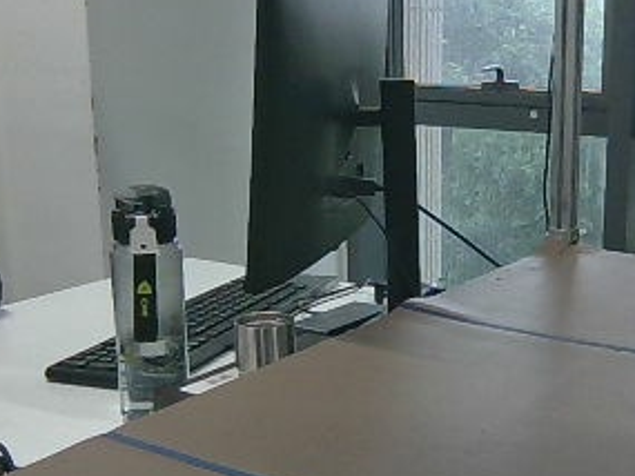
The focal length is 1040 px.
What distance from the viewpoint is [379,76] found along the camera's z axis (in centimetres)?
137.8

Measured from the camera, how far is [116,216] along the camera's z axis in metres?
1.04

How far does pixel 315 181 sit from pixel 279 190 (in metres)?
0.11

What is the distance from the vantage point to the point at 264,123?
39.74 inches

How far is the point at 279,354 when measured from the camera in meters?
1.00

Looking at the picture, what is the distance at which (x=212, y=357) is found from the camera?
126.2cm

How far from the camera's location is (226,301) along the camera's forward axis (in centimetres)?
147.2

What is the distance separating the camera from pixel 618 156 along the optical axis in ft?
9.15

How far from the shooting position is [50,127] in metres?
2.48

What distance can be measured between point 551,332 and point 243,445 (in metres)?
0.38

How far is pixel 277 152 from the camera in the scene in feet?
3.43

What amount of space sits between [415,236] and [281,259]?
0.770 feet

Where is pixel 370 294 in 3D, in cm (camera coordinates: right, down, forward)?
(7.8, 8.3, 150.9)

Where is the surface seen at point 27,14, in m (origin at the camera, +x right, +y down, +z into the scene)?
(-0.636, -0.497, 2.447)

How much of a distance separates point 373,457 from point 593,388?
0.744 ft

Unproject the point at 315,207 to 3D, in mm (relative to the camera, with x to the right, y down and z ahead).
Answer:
(-2, -33, 1172)
